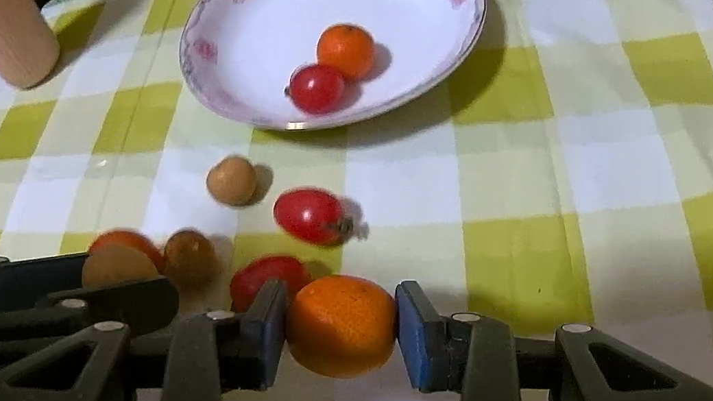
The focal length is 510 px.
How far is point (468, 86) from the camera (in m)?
0.28
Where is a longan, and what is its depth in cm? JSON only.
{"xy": [232, 181], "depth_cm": 24.9}
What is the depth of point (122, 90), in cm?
33.2
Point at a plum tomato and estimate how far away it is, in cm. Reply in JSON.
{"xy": [310, 216], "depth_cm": 22.7}
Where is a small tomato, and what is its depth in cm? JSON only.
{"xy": [317, 89], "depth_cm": 25.9}
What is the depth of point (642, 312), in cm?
18.8
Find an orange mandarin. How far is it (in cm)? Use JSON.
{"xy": [343, 323], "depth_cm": 12.5}
